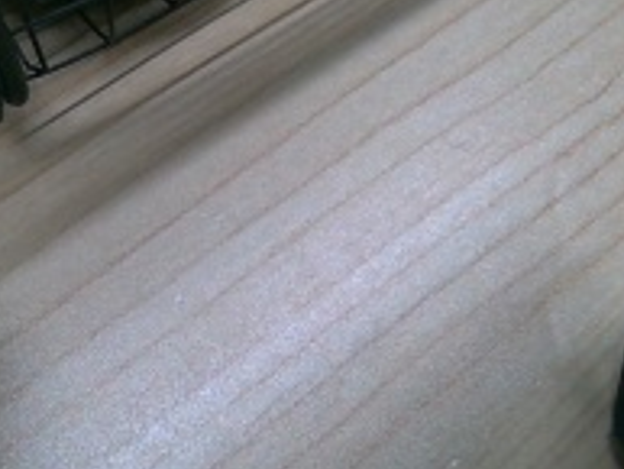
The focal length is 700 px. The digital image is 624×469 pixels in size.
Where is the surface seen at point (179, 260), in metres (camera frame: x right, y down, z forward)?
(-0.020, 0.004, 0.106)

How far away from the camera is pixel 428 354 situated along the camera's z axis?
10.5cm

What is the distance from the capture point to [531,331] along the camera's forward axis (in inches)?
4.27

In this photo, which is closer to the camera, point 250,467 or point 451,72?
point 250,467

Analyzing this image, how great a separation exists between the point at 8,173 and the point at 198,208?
32mm

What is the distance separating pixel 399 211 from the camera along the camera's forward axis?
11.4 centimetres

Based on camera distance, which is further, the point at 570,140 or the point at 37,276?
the point at 570,140

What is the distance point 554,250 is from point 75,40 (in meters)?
0.087

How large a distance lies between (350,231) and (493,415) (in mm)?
34

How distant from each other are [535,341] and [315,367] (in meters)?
0.033

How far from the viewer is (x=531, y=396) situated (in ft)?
0.342

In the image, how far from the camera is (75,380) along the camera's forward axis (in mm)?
95

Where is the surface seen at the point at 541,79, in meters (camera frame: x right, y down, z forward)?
(0.039, -0.027, 0.130)

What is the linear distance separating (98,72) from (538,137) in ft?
0.246

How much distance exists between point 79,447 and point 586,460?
0.069 meters

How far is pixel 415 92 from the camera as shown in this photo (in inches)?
4.93

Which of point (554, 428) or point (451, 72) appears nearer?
point (554, 428)

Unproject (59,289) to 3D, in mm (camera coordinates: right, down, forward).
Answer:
(-38, 8, 101)

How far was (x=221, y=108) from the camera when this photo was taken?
11.9 centimetres

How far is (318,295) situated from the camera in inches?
4.18

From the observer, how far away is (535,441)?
0.101m
